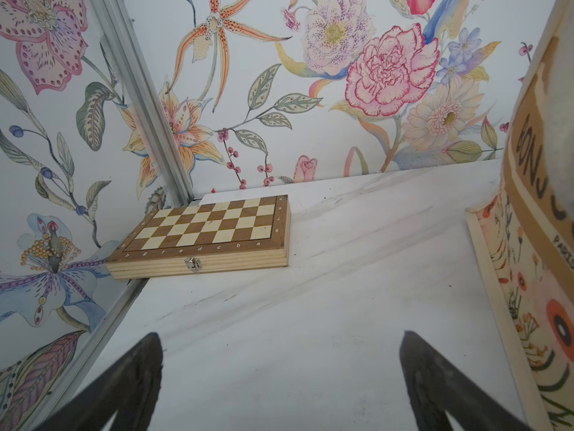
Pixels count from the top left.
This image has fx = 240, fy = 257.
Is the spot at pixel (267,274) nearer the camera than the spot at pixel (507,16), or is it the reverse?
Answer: The spot at pixel (267,274).
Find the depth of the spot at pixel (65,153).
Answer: About 30.6 cm.
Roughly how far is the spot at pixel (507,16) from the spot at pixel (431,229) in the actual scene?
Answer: About 34.8 cm.
